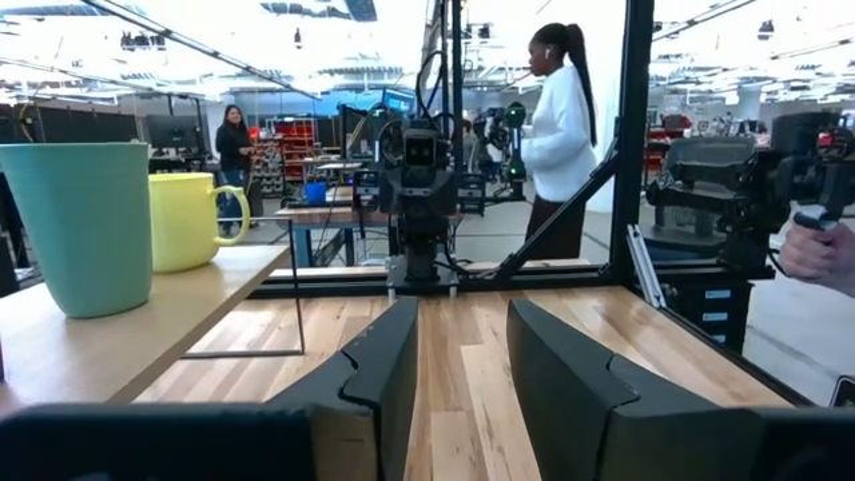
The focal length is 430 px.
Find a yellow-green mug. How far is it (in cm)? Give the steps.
Location: (189, 241)
Opposite edges: (199, 174), (199, 265)
Apparent size = 265 - 174 = 91 px
Real size: about 8.9 cm
Distance = focal length * real size / apparent size = 430 * 8.9 / 91 = 42.1 cm
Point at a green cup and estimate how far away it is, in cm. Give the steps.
Location: (78, 182)
Opposite edges: (73, 144), (80, 316)
Apparent size = sqrt((80 - 73)^2 + (316 - 144)^2) = 172 px
Real size: about 12.0 cm
Distance = focal length * real size / apparent size = 430 * 12.0 / 172 = 30.0 cm
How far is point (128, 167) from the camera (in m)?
0.299
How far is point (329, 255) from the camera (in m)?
2.328
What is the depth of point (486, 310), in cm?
69.3
